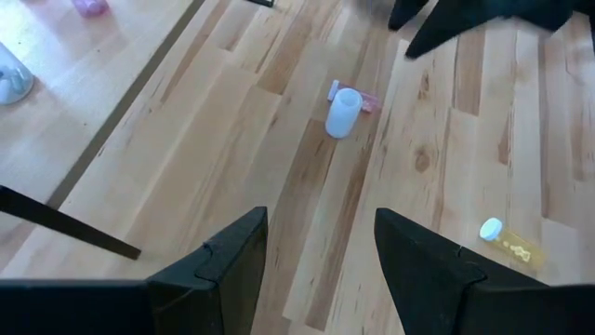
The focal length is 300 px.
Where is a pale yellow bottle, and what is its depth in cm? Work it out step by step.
Position in the image: (496, 235)
Edge pixels: (483, 224), (542, 264)
Size in the image = √((542 - 483)² + (264 - 224)²) = 71 px
Physical size ≈ 7.9 cm
Depth = focal length · physical size / size in the image = 300 · 7.9 / 71 = 33.4 cm
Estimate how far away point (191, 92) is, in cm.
38.7
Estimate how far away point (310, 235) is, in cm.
32.9
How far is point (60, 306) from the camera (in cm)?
3.4
